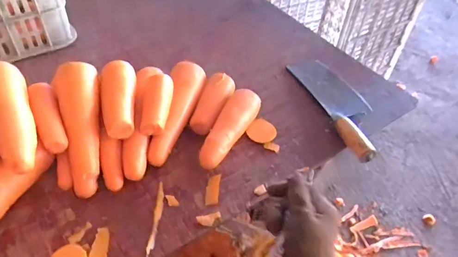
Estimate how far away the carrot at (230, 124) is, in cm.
57.1
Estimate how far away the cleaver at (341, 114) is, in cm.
65.8
